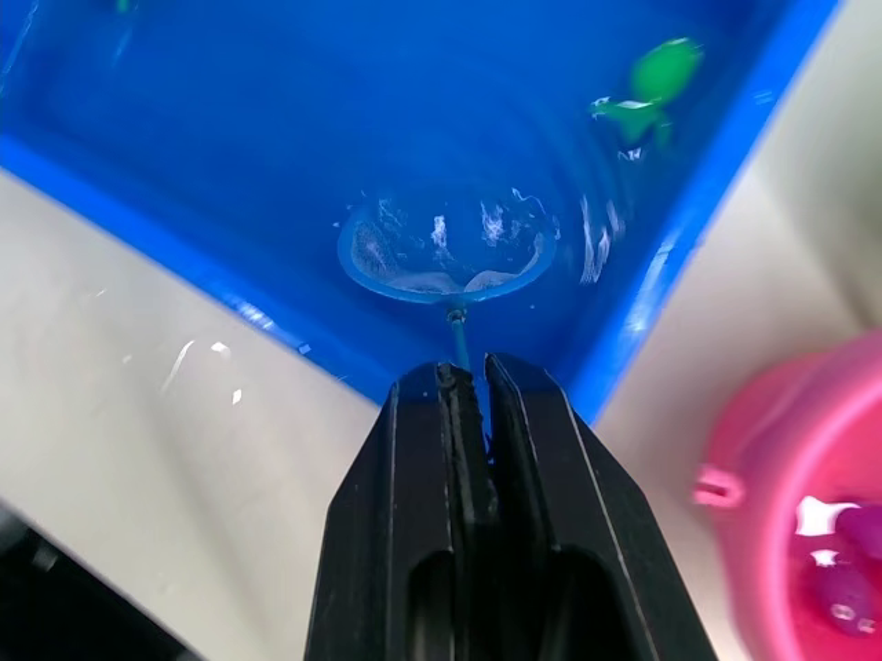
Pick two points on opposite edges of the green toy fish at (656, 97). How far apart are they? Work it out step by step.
Real size ≈ 3.7 cm
Opposite edges: (620, 134), (702, 52)
Size in the image = sqrt((702 - 620)^2 + (134 - 52)^2) = 116 px
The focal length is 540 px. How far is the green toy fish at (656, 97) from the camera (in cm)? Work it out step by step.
Distance from the camera = focal length * real size / size in the image = 540 * 3.7 / 116 = 17.2 cm
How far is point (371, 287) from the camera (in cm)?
16.2
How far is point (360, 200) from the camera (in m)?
0.203
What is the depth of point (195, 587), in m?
0.248
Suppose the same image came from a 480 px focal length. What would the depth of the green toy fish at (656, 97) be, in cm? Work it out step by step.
Distance from the camera = focal length * real size / size in the image = 480 * 3.7 / 116 = 15.3 cm
